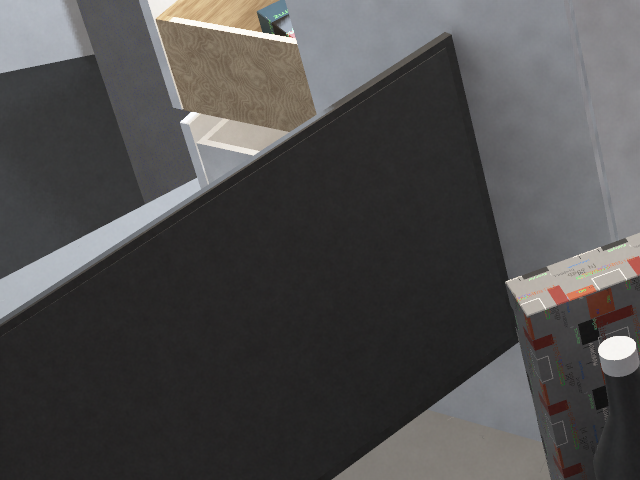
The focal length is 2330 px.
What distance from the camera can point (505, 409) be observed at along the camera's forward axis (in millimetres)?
2222

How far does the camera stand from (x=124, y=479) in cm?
188.6

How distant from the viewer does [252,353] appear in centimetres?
192.9

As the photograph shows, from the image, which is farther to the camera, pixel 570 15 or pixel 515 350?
pixel 515 350

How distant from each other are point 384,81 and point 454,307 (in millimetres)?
247

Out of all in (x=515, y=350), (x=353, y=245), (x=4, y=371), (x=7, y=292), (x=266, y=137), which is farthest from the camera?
(x=7, y=292)

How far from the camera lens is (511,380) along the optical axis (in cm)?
219.0

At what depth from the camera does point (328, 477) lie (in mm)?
2036

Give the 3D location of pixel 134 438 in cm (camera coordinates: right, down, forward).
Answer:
(-15.0, 16.0, 187.8)

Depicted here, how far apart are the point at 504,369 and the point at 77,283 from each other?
1.781 feet

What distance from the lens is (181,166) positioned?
11.828 feet

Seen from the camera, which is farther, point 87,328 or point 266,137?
point 266,137

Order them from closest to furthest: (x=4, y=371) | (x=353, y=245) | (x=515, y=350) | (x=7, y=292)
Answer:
(x=4, y=371) < (x=353, y=245) < (x=515, y=350) < (x=7, y=292)

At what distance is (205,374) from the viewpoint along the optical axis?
1.904m

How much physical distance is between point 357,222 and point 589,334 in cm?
22.0

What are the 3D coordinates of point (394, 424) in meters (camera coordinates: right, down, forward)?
(0.066, 0.164, 2.066)

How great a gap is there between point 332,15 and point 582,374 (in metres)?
0.391

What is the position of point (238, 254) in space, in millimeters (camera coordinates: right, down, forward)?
(-66, 12, 1883)

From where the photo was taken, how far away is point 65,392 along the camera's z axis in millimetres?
1817

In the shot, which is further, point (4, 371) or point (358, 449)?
point (358, 449)

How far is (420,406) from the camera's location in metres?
2.080

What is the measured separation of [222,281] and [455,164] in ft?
0.824

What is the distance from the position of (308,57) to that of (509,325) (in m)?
0.304
